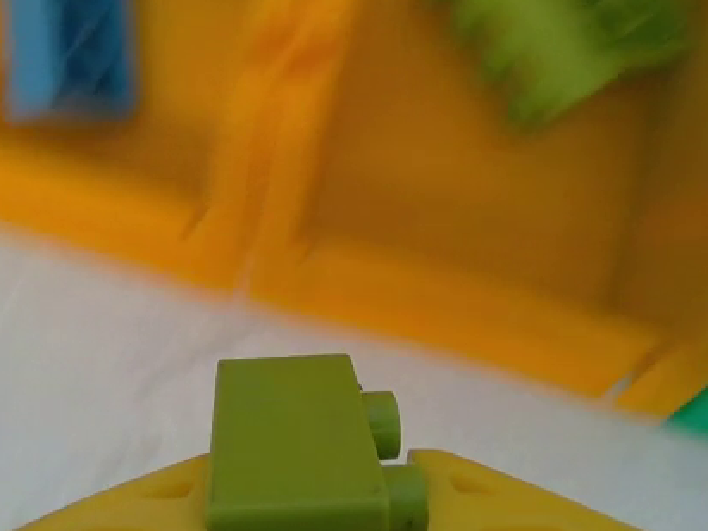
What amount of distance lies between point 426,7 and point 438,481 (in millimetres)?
175

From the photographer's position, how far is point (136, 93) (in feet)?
0.666

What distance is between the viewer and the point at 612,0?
196 mm

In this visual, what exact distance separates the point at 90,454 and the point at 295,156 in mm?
127

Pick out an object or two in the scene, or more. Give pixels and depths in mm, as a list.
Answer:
- orange bins [453, 292]: 175 mm

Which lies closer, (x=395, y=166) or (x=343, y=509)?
(x=343, y=509)

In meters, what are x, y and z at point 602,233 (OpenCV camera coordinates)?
(0.079, -0.010, 0.222)

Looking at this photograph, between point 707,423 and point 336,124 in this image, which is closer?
point 707,423

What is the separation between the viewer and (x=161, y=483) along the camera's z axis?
8.1 centimetres

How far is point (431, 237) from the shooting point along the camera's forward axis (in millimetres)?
218

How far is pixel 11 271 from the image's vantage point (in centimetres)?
21.0

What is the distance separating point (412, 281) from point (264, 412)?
0.315 ft

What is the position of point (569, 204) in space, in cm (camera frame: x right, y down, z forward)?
(6.9, -2.0, 22.2)

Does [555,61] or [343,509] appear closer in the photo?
[343,509]

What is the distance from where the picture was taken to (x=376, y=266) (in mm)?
173

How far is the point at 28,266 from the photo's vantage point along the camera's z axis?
210 millimetres

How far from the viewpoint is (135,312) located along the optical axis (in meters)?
0.212
